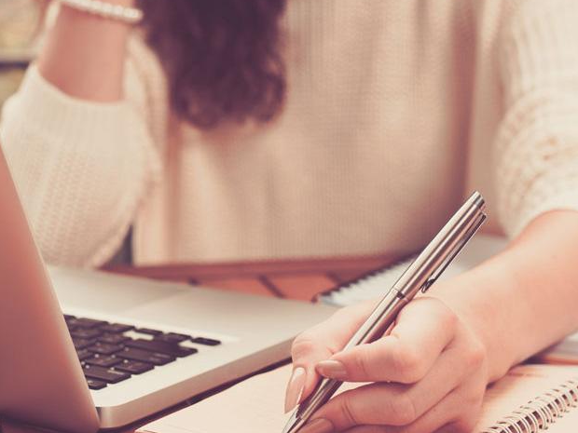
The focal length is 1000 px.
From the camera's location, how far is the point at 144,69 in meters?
1.25

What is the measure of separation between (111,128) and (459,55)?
47 cm

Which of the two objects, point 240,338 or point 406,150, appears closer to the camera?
point 240,338

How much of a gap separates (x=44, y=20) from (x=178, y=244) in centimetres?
36

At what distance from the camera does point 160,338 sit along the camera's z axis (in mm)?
652

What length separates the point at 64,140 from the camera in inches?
41.9

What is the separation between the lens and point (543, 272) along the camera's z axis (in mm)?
690

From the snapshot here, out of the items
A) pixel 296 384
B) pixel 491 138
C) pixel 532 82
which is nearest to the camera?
pixel 296 384

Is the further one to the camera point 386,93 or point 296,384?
point 386,93

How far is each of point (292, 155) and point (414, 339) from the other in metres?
0.89

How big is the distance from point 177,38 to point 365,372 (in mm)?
856

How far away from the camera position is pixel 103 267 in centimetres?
104

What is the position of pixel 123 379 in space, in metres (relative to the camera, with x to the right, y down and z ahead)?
(-0.10, 0.10, 0.58)

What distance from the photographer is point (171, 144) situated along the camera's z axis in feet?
4.39

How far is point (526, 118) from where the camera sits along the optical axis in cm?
96

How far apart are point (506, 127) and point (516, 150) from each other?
0.05m

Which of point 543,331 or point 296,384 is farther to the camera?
point 543,331

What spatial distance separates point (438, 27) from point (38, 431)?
855 mm

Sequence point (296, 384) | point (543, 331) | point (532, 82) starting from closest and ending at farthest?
point (296, 384) → point (543, 331) → point (532, 82)

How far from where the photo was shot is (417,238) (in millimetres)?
1342

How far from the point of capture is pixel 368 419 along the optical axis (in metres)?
0.46

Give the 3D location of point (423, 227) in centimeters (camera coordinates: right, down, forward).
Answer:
(18, 1, 134)

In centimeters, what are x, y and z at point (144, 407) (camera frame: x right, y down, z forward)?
(-8, 11, 56)
